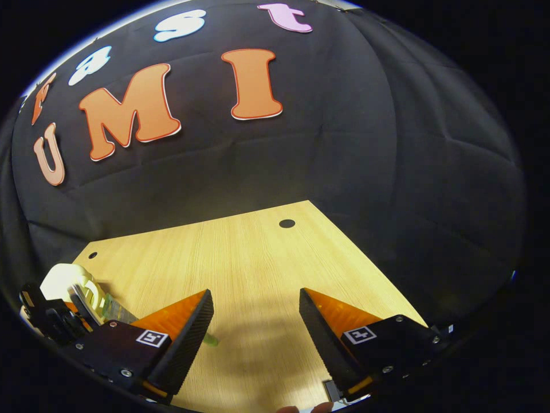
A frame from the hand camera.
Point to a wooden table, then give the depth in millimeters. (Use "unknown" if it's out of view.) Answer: (238, 258), 474 millimetres
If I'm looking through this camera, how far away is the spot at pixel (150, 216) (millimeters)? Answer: 590
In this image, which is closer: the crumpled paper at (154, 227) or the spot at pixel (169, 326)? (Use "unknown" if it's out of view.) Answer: unknown
